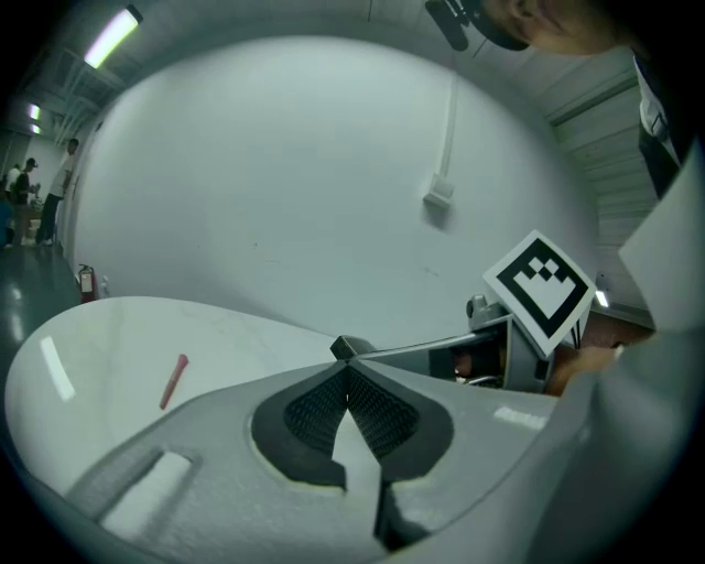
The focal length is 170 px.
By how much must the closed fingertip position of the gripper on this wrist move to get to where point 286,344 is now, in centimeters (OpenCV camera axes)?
(-17.8, 11.5, 30.3)

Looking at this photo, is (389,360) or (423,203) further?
(423,203)

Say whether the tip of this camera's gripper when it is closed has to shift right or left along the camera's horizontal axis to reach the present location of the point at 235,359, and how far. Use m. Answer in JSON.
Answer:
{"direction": "left", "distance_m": 0.243}

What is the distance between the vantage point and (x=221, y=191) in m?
0.455

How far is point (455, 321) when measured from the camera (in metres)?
0.556

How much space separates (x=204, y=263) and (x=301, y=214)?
15.69 inches

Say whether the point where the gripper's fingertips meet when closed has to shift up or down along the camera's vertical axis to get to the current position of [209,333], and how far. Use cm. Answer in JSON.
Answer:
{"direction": "down", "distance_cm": 6.9}

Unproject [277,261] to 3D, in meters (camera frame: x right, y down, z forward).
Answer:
(-0.231, -0.062, 0.494)

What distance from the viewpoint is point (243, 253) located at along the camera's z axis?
48.6 cm

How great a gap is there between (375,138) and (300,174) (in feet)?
0.924

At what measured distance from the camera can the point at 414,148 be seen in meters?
0.466

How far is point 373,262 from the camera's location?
50.9cm

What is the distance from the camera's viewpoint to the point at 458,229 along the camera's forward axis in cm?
51.5

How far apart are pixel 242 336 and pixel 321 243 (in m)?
0.336

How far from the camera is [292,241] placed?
489 mm

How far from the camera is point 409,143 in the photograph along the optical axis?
463 mm

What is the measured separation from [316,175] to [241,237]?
1.027 feet

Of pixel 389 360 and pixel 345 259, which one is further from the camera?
pixel 345 259

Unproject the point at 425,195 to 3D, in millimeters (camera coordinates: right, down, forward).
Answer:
(241, -276, 474)

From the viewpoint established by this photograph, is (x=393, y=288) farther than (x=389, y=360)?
Yes

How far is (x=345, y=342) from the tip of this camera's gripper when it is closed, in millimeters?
55

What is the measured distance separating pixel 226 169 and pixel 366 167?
0.496 metres

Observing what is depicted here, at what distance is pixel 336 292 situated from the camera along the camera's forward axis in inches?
20.25

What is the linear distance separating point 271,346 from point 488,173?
982 mm

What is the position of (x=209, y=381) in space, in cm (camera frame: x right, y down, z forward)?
(-23.6, 16.9, 20.3)
